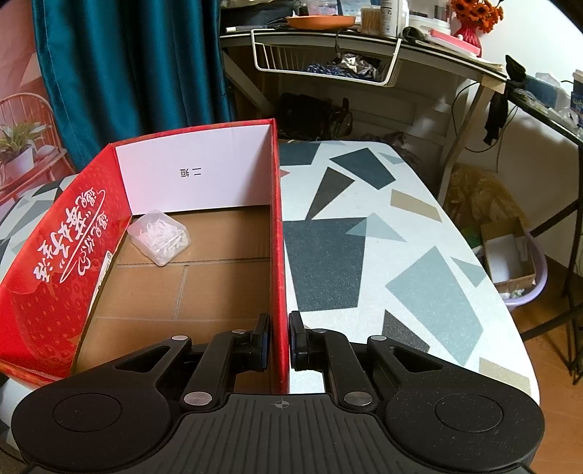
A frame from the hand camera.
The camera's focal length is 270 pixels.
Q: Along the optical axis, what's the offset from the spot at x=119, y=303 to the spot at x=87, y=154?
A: 24.2 centimeters
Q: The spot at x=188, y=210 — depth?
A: 36.5 centimeters
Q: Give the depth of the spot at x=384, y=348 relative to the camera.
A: 7.9 centimeters
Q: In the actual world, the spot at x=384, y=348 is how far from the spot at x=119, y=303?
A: 28.3 centimeters
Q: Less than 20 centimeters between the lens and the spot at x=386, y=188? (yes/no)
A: No
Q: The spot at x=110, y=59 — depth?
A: 35.0 centimeters
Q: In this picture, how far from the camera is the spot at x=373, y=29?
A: 40.3 centimeters
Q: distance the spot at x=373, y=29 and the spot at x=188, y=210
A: 53.0 centimeters
